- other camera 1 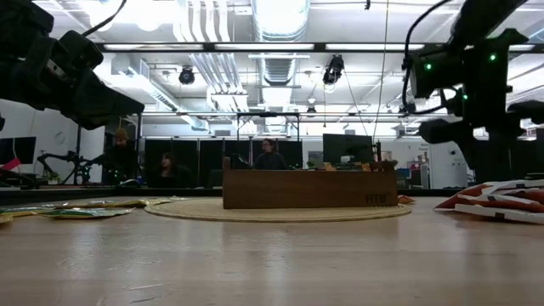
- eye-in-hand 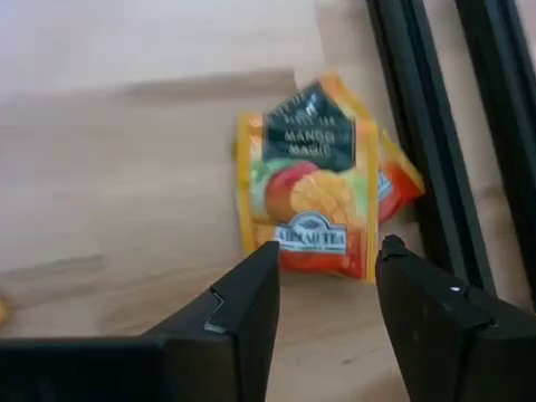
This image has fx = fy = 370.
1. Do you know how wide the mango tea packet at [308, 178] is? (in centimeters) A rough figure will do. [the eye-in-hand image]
approx. 7 cm
